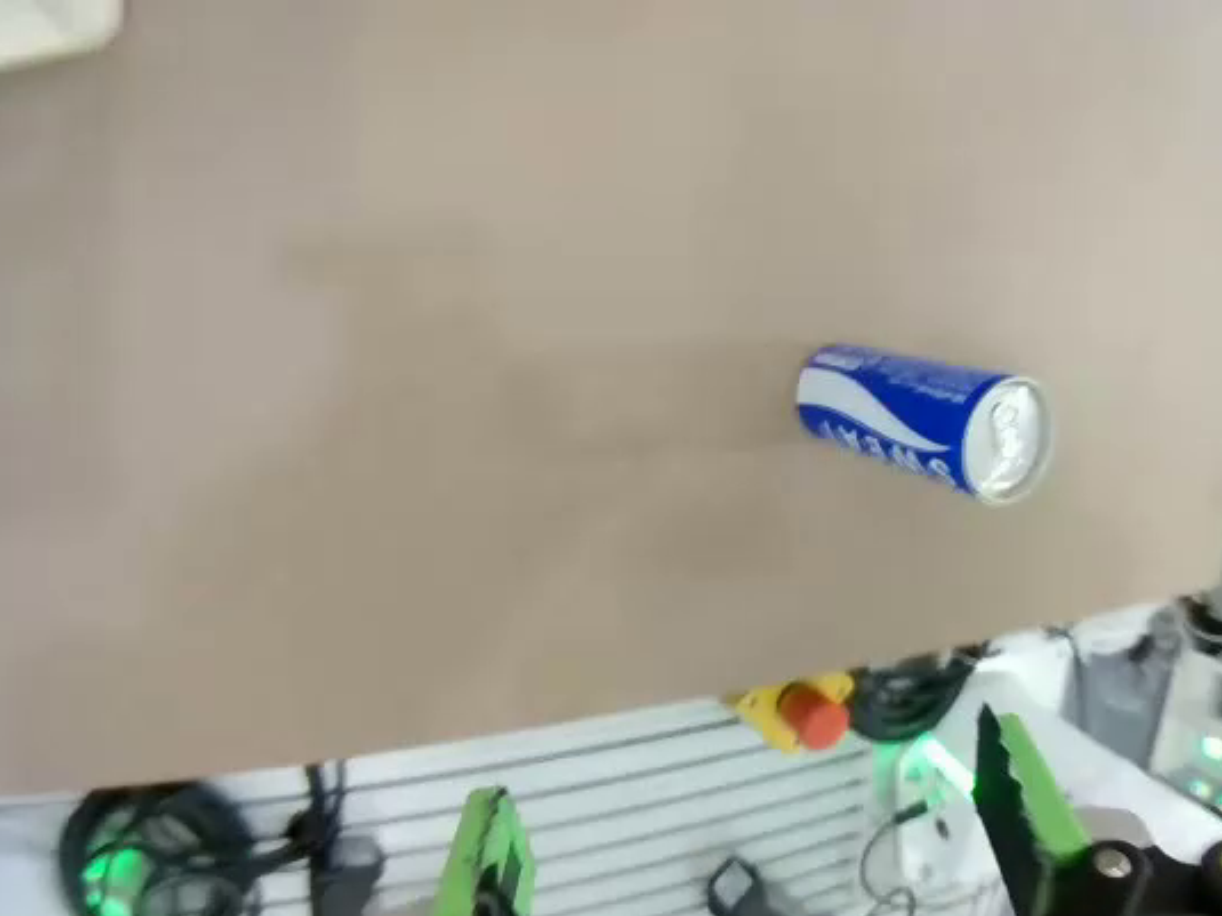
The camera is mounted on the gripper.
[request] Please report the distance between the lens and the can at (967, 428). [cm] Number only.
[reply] 30.3
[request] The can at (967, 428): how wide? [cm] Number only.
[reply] 4.8
